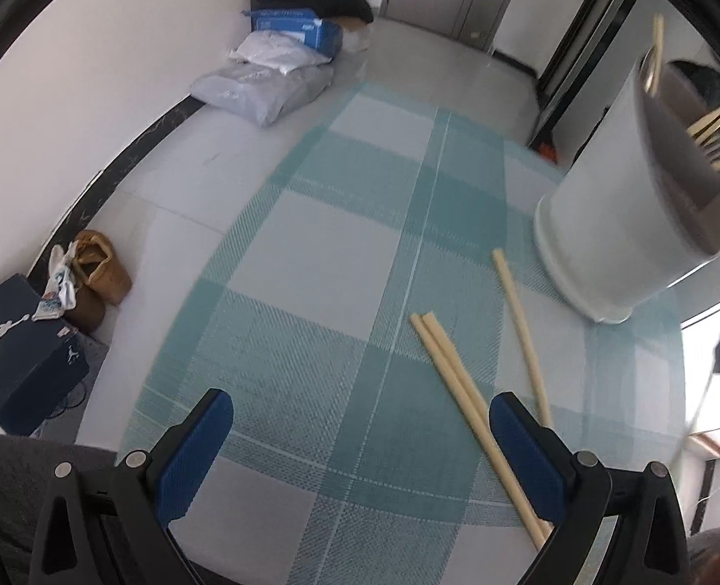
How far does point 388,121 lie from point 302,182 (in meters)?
0.105

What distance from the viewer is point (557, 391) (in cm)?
14.7

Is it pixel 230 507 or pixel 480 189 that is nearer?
pixel 230 507

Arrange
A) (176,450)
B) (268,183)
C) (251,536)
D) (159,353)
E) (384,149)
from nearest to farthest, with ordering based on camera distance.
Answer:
(176,450) → (251,536) → (159,353) → (268,183) → (384,149)

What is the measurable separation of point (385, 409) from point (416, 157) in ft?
0.569

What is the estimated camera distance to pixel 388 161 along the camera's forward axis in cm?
19.9

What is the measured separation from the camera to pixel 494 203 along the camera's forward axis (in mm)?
203

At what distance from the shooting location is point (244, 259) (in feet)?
0.485

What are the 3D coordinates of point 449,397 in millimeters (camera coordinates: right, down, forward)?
(43, 50, 136)

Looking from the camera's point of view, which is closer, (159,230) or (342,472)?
(342,472)

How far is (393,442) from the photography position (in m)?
0.123

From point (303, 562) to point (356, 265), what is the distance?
0.483 feet

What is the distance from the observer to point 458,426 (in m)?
0.130

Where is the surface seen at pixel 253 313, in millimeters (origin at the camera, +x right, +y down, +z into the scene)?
(-50, 9, 137)

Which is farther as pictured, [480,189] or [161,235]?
[161,235]

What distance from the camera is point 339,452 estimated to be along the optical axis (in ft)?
0.385

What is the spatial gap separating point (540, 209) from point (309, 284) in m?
0.170

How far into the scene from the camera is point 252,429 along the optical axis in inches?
4.53

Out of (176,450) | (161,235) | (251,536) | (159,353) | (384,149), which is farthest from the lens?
(161,235)

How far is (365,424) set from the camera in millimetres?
125

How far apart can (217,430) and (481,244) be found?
0.571ft

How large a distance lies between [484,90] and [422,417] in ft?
5.291

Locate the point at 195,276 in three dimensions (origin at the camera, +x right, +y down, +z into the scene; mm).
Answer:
(-343, -38, 573)
